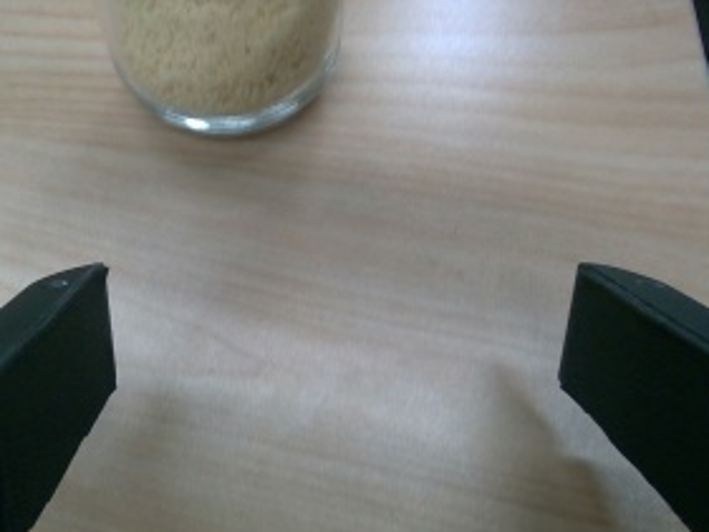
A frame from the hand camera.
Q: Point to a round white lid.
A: The camera can't see the round white lid from here.
Q: The spot at pixel (172,399) — depth?
A: It's roughly 10.7 cm from the lens.
Q: Which object, the spot at pixel (76,384) or the spot at pixel (483,202), has more distance to the camera?
A: The spot at pixel (483,202) is further.
